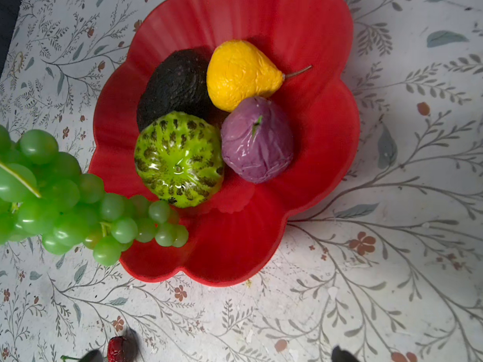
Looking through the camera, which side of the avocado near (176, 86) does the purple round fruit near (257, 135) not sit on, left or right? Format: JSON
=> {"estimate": "left"}
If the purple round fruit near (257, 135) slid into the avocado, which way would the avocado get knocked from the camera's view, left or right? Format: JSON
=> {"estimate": "left"}
